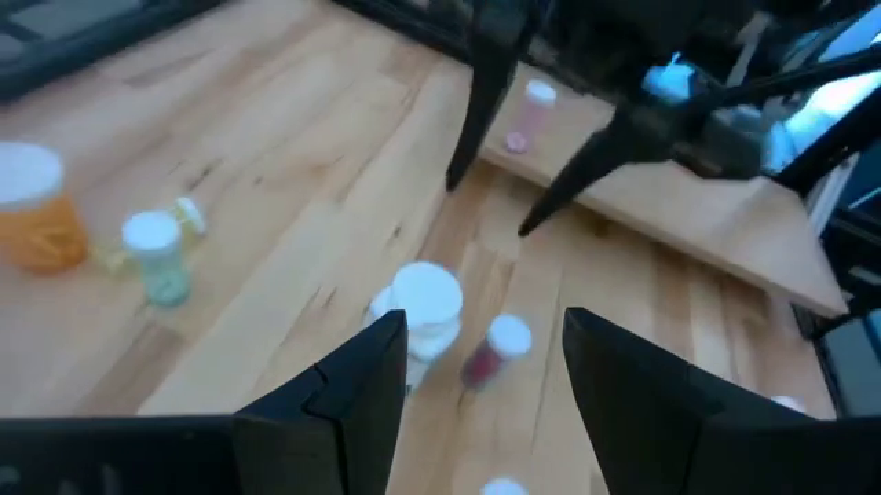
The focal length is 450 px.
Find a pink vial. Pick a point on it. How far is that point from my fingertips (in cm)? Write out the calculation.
Where the fingertips would meet: at (486, 329), depth ≈ 11.0 cm
Pink vial: at (540, 101), depth ≈ 37.0 cm
Ahead = object depth - fingertip depth = 37.0 - 11.0 = 26.0 cm
Right of the fingertips ≈ 6.9 cm
Down from the fingertips ≈ -14.4 cm
Total distance = √(ahead² + right² + down²) = √(26.0² + 6.9² + (-14.4)²) = 30.5 cm
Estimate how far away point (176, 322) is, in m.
0.270
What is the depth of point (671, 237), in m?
0.415
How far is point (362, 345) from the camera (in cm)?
8.3
